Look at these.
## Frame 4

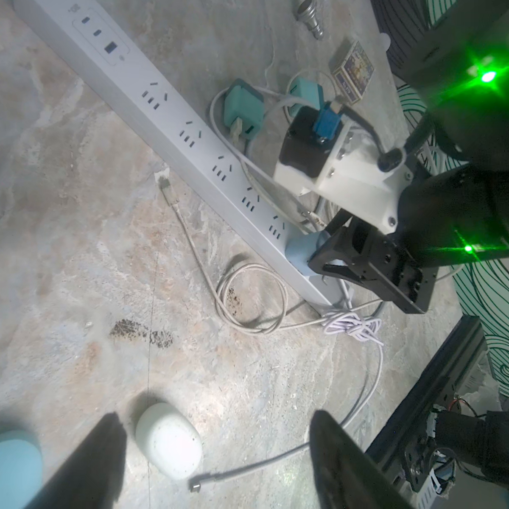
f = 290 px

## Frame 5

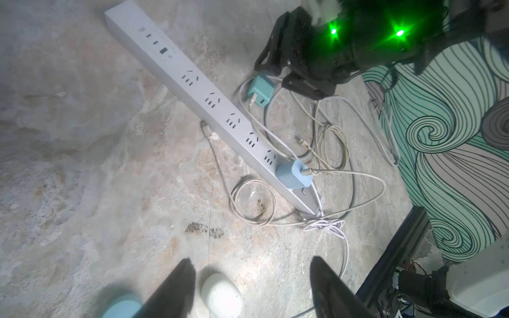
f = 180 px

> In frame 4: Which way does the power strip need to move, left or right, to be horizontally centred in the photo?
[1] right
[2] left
1
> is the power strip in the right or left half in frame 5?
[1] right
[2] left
2
